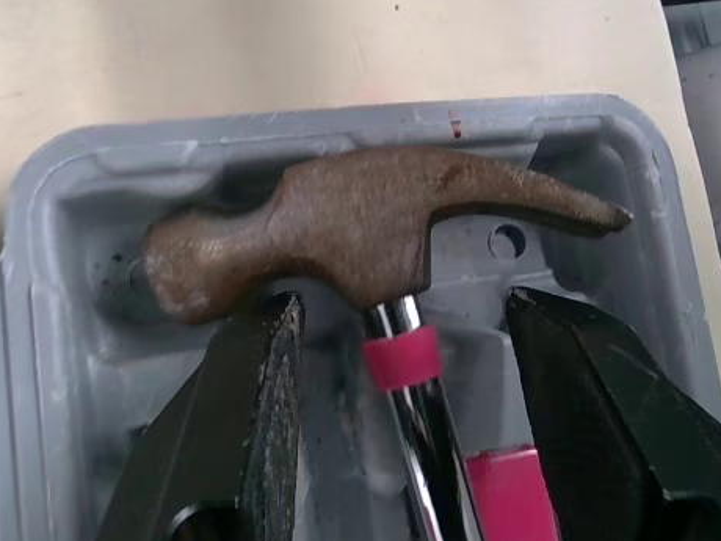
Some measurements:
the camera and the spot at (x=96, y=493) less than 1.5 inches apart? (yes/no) No
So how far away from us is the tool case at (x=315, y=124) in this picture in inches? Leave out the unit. 4.0
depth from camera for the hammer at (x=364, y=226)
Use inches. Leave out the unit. 3.6
